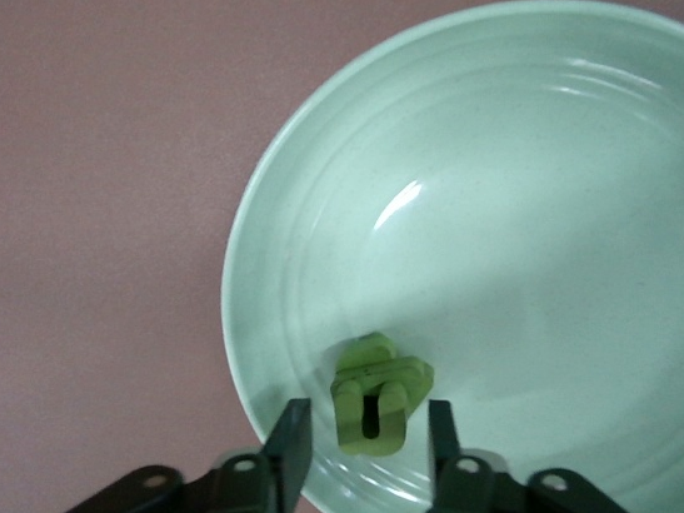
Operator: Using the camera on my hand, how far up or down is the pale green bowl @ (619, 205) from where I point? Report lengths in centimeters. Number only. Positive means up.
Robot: 8.1
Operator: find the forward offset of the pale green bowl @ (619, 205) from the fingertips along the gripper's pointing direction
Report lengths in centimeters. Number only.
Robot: 0.7
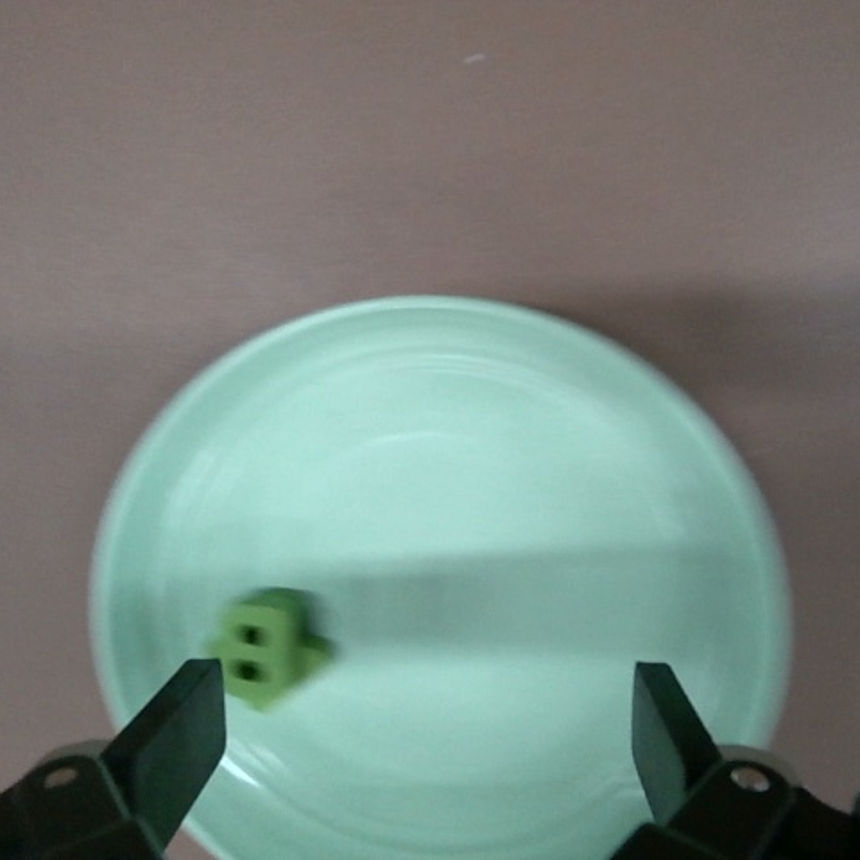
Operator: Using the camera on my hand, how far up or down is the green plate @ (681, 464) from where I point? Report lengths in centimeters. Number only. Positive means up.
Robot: 5.1
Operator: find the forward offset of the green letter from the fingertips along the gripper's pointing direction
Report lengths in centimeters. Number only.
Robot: 4.7
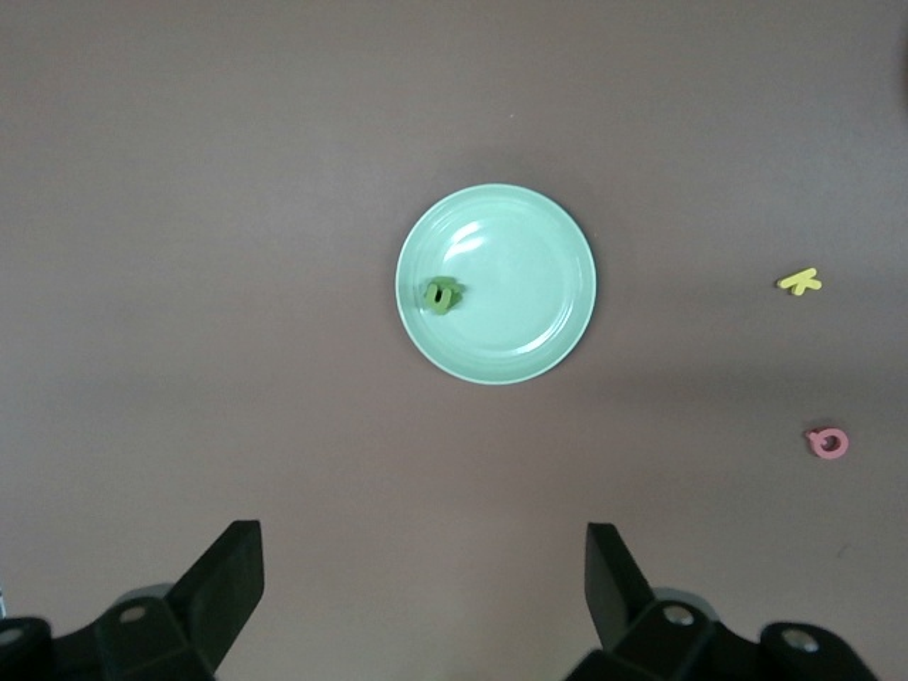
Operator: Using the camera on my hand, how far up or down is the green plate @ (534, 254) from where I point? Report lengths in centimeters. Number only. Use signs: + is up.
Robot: 12.0
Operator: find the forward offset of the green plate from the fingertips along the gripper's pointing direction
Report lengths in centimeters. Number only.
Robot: 40.6
